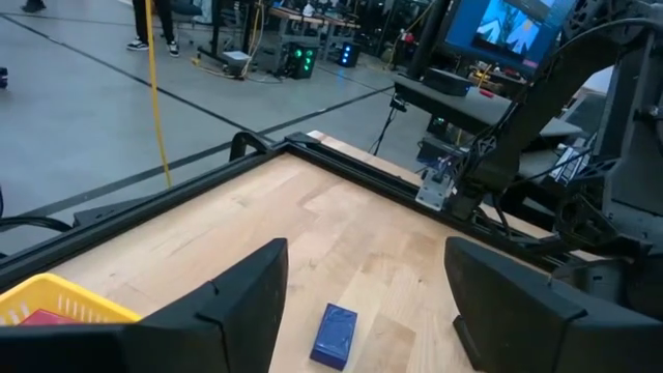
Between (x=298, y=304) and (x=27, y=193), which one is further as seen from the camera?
(x=27, y=193)

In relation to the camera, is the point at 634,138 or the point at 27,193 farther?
the point at 27,193

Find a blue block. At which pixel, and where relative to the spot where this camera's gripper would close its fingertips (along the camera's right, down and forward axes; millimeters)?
(334, 334), offset (-10, 123, 221)

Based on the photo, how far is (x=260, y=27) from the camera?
4206 millimetres

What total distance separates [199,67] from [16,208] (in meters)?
2.93

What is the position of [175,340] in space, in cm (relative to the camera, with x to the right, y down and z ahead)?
(-2.2, 2.1, 4.6)

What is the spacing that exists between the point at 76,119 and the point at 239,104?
137.4cm

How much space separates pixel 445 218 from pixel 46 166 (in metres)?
2.02

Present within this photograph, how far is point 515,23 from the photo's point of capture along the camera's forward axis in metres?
1.03

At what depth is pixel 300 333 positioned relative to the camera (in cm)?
34.1

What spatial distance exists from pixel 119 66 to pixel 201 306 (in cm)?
395.8

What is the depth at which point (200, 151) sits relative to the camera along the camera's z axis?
2.27 metres

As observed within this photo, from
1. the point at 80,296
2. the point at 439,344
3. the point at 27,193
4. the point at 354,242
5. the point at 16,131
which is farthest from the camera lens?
the point at 16,131

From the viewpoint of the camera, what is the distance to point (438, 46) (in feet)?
3.02

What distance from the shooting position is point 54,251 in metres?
0.32

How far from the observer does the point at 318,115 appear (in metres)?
3.57

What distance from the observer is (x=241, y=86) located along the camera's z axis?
12.310ft

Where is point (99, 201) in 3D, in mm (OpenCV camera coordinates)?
(-1128, 55, 1602)
